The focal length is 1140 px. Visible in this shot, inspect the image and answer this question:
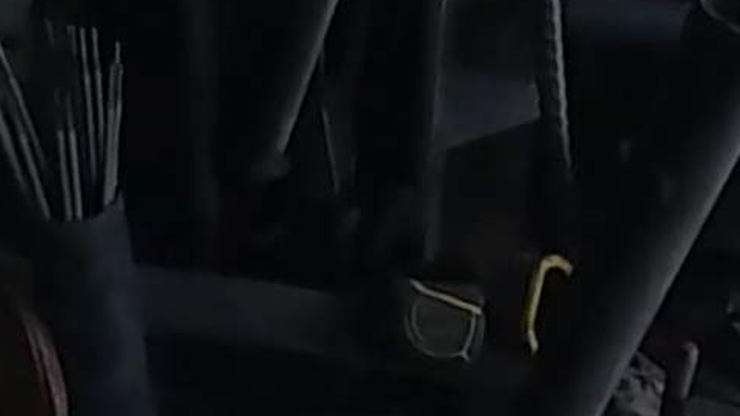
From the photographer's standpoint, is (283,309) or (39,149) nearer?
(39,149)

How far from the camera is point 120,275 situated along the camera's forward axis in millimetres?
592

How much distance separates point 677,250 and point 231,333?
297 mm

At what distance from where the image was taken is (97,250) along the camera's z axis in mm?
570

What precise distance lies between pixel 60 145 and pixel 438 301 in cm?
26.1

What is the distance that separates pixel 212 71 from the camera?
77.1 cm

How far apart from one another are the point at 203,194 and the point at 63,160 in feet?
0.820

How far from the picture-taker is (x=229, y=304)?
0.734m

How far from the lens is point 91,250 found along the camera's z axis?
56.7cm

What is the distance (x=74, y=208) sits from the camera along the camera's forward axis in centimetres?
55.6

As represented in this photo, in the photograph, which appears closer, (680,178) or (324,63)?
(680,178)

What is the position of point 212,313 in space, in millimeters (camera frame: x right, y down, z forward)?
(-100, 67, 730)

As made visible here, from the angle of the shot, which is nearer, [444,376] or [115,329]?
[115,329]

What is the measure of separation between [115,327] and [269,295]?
0.515ft

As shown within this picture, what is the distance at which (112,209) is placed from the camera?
57.2cm

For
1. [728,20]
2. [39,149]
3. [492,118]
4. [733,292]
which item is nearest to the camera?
[728,20]

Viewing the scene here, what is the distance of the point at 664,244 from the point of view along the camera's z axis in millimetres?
566

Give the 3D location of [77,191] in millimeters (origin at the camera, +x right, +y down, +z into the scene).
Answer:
(-141, -8, 557)

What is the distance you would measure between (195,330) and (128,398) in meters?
0.094

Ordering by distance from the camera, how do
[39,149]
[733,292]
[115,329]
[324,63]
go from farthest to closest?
[324,63], [733,292], [115,329], [39,149]

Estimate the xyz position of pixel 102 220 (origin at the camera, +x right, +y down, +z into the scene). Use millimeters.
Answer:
(-132, 6, 568)

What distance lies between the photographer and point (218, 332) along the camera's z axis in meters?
0.728

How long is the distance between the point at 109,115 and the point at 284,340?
0.225m
